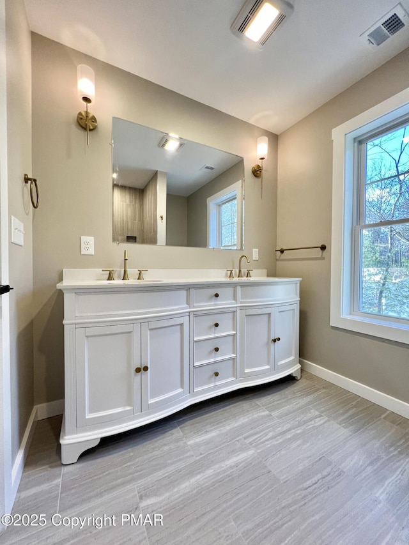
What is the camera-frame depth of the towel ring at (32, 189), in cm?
136.4
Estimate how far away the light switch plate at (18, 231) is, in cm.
115.9
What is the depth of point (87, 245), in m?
1.61
